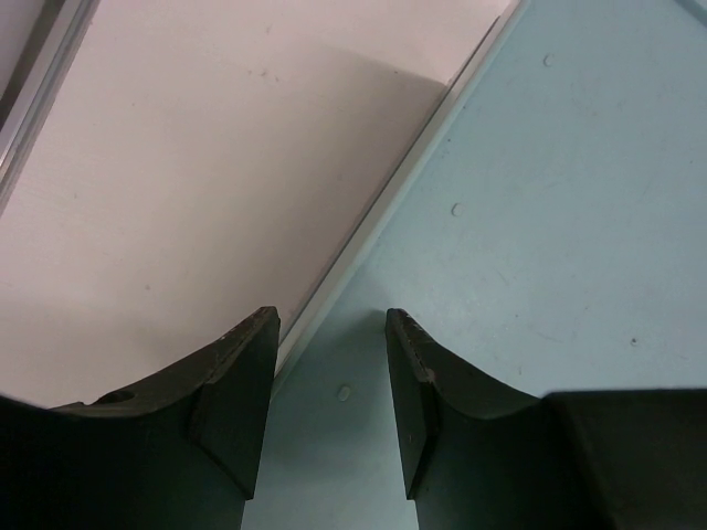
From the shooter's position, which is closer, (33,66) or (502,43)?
(502,43)

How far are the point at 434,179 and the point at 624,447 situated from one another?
0.461 feet

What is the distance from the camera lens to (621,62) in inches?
7.32

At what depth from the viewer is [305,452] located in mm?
145

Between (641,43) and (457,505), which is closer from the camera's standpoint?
(457,505)

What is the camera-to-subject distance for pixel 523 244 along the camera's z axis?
0.552 ft

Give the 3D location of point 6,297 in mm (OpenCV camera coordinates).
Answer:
(-225, 17, 275)

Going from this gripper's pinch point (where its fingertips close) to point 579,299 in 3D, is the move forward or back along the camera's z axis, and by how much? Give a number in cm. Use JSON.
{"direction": "forward", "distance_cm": 2.2}

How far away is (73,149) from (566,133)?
30.5cm

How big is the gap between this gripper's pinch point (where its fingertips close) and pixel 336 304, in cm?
0.5

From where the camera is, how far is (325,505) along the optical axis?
14.5 cm

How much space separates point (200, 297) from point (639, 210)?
258mm

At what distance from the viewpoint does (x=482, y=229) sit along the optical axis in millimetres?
165

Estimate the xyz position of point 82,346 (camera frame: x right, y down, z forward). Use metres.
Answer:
(-0.179, 0.049, 0.279)

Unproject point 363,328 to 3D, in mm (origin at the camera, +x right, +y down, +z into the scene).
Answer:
(3, 20, 152)

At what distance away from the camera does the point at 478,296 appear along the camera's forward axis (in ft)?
0.534

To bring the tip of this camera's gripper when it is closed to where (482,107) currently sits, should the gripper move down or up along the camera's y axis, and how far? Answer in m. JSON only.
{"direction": "up", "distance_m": 0.081}

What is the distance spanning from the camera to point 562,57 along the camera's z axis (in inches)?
7.10

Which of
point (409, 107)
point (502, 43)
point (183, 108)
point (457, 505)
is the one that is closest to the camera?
point (457, 505)

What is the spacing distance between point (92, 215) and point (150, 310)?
76 mm

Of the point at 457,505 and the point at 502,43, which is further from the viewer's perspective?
the point at 502,43

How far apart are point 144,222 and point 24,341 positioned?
0.105 m

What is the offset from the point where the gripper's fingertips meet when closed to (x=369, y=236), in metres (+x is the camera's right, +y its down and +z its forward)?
(0.011, -0.028, 0.005)

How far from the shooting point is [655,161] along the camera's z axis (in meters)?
0.184

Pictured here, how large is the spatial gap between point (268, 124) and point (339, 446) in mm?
248

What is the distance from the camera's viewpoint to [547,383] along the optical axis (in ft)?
0.543

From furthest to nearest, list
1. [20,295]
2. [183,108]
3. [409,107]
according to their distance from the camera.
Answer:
[409,107]
[183,108]
[20,295]
